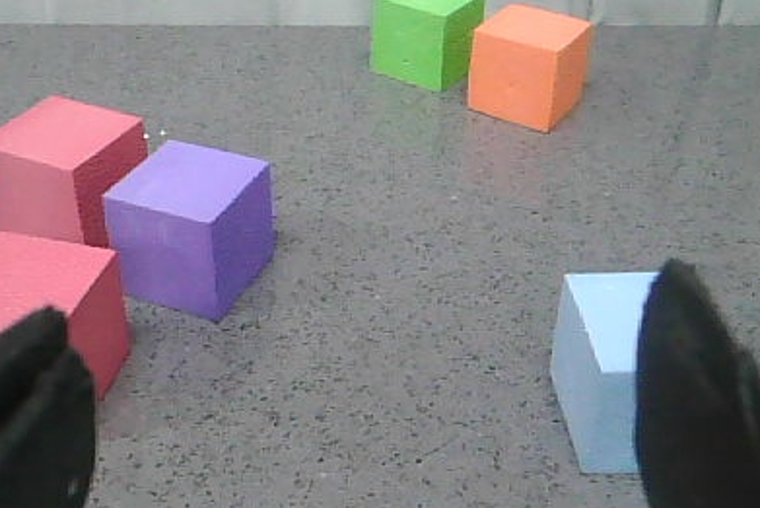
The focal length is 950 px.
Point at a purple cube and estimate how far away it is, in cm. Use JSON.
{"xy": [193, 228], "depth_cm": 44.4}
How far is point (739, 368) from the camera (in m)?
0.090
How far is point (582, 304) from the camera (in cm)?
39.9
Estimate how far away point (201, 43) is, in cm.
74.7
